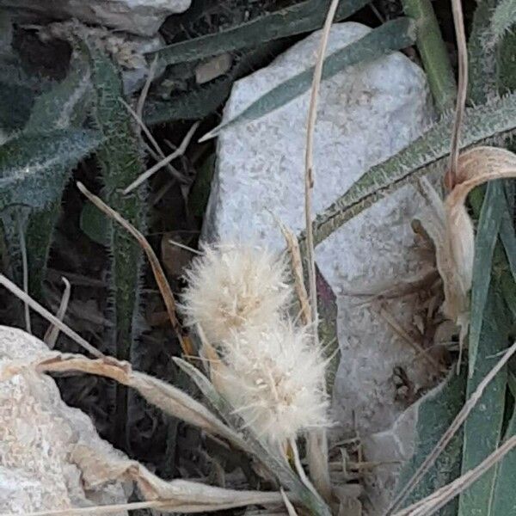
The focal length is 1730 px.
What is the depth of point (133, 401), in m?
0.23
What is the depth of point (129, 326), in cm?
23.0
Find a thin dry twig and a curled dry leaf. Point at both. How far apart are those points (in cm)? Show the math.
Thin dry twig: at (154, 266), depth: about 21.3 cm
Curled dry leaf: at (162, 488), depth: about 19.3 cm
Offset in the image plane: about 2.5 cm
Depth offset = 21.3 - 19.3 = 2.0 cm
Straight-line distance = sqrt(offset in the image plane^2 + depth offset^2) = sqrt(2.5^2 + 2.0^2) = 3.2 cm
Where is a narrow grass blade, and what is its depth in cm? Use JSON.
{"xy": [486, 406], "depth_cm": 20.7}
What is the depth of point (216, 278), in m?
0.19
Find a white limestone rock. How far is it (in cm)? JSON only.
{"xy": [340, 160], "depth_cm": 23.2}
